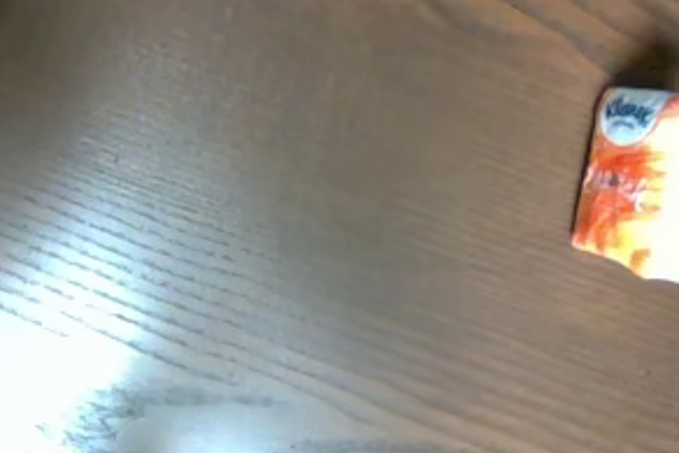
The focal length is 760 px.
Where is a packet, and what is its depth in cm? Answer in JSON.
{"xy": [659, 142], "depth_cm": 30.9}
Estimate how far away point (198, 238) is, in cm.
32.8
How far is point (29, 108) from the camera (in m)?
0.313
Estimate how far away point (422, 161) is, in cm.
33.7
